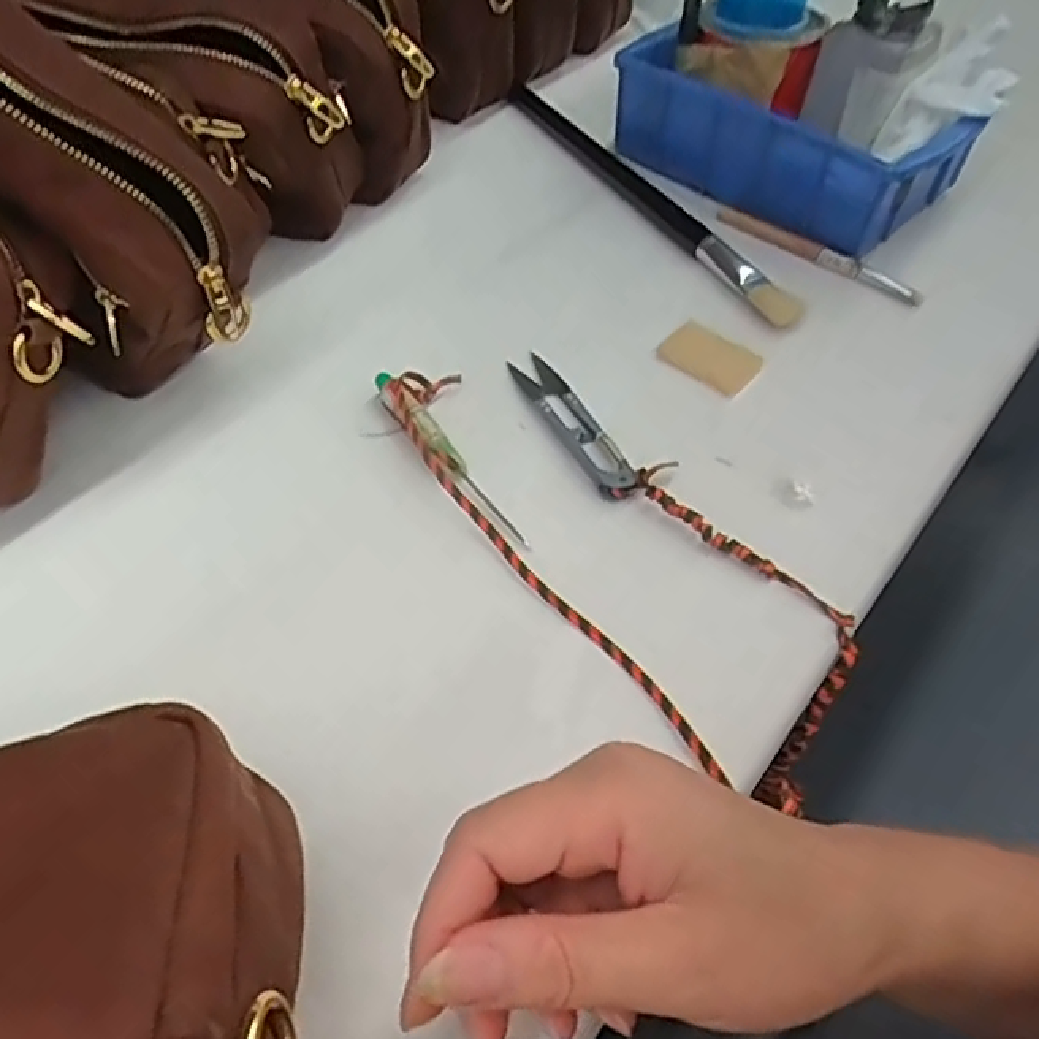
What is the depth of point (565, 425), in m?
0.404
